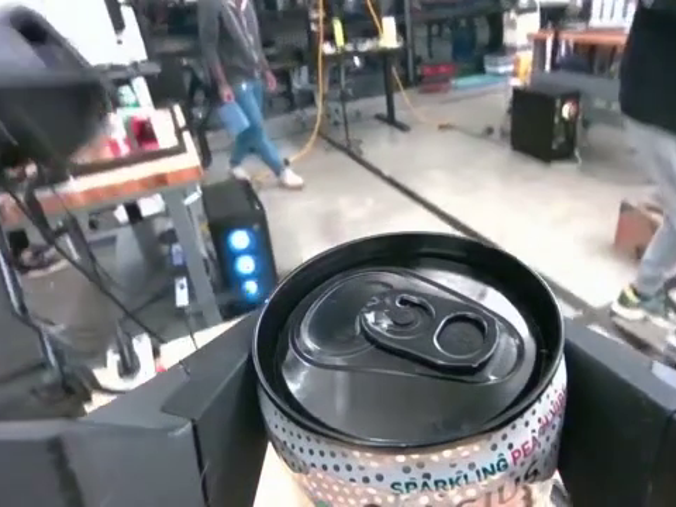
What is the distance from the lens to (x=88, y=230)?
2813 millimetres

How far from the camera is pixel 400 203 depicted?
293.4 cm

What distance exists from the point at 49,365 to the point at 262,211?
155.1cm

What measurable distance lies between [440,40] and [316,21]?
144.7 cm

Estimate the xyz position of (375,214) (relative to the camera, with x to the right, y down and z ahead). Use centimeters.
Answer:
(23.7, -24.2, 284.3)

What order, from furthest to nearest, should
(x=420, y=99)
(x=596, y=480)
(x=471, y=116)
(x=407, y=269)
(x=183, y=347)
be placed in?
(x=420, y=99) → (x=471, y=116) → (x=183, y=347) → (x=407, y=269) → (x=596, y=480)

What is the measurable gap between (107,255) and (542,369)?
2.79m

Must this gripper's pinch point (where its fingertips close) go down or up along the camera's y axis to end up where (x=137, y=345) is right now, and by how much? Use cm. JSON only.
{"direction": "down", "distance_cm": 9.7}

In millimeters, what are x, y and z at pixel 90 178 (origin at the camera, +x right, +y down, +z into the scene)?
(-696, -214, 1331)

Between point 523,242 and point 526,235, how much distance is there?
0.09 meters

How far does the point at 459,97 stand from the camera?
4.88m

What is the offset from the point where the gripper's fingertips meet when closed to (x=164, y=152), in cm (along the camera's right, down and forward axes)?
(-55.1, -32.9, 133.2)

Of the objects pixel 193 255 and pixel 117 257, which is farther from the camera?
pixel 117 257

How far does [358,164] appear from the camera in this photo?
12.131 ft

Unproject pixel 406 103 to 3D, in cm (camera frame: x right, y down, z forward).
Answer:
(73.9, -161.2, 485.3)

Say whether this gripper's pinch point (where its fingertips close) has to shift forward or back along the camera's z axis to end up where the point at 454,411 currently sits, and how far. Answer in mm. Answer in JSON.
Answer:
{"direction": "back", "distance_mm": 37}

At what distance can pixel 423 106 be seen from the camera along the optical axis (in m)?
4.75

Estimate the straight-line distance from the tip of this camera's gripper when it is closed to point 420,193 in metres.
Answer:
2.99

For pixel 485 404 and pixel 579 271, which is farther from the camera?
pixel 579 271

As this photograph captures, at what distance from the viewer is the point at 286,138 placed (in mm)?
4502

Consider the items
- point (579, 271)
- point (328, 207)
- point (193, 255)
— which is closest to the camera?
point (193, 255)

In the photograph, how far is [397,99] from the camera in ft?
15.84

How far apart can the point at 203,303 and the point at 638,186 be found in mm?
2567

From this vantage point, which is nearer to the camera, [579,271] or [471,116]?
[579,271]

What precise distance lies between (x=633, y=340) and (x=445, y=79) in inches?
147.86

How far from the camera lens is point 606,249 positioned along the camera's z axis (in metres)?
2.12

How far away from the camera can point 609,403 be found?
0.07m
